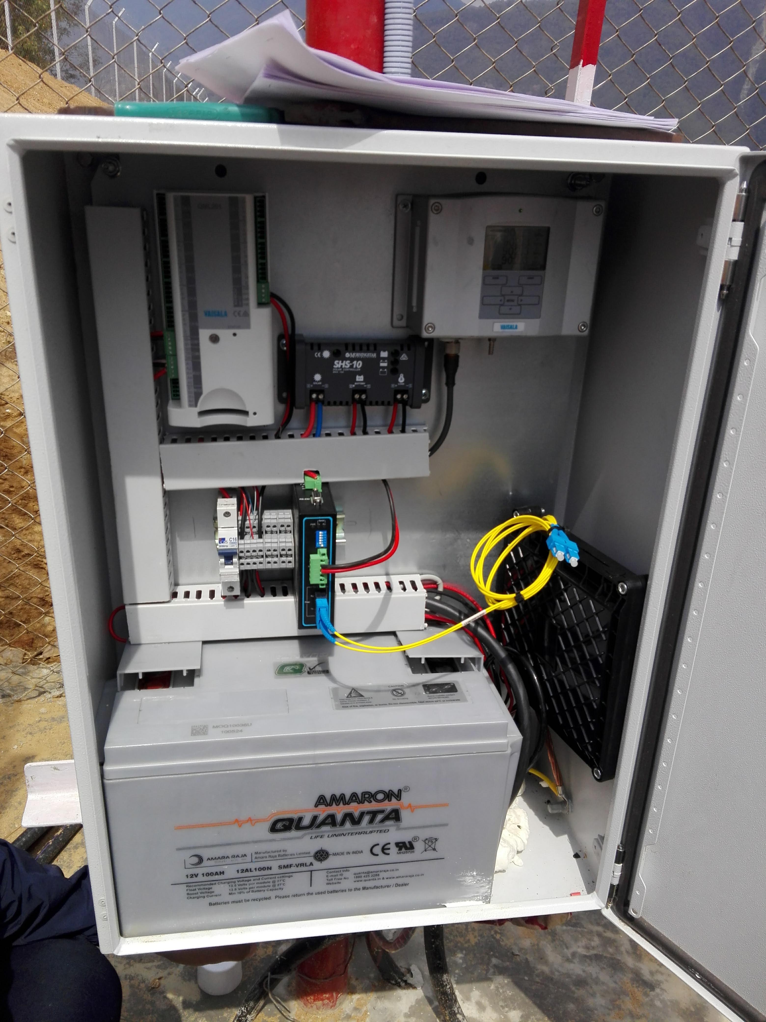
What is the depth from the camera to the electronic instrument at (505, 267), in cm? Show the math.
Edge pixels: (409, 267), (597, 267)
Actual size across the view ≈ 17.1 cm
Apparent size = 597 − 409 = 188 px
Focal length ≈ 800 px
Distance = focal length × actual size ÷ apparent size = 800 × 17.1 ÷ 188 = 72.8 cm
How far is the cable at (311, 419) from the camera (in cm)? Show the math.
Edge pixels: (314, 401), (303, 438)
Actual size across the view ≈ 3.7 cm
Apparent size = √((314 − 303)² + (438 − 401)²) = 39 px
Distance = focal length × actual size ÷ apparent size = 800 × 3.7 ÷ 39 = 75.9 cm
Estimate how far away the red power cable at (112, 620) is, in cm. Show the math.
Edge pixels: (121, 604), (124, 644)
Actual size across the view ≈ 4.1 cm
Apparent size = √((124 − 121)² + (644 − 604)²) = 40 px
Distance = focal length × actual size ÷ apparent size = 800 × 4.1 ÷ 40 = 82.0 cm
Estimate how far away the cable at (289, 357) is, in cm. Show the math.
Edge pixels: (273, 293), (279, 438)
Actual size across the view ≈ 13.4 cm
Apparent size = √((279 − 273)² + (438 − 293)²) = 145 px
Distance = focal length × actual size ÷ apparent size = 800 × 13.4 ÷ 145 = 73.9 cm
